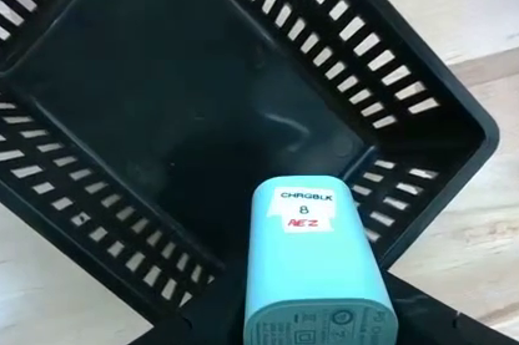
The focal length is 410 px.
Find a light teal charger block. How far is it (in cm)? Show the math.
Position in the image: (316, 290)
Opposite edges: (246, 302), (391, 302)
Size in the image = 391 - 246 = 145 px
Actual size ~ 2.7 cm
Distance = focal length * actual size / size in the image = 410 * 2.7 / 145 = 7.6 cm
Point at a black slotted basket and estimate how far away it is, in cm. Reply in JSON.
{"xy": [166, 117], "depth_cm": 16.7}
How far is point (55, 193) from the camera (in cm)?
12.7
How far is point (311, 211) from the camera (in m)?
0.095
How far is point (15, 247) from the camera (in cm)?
16.8
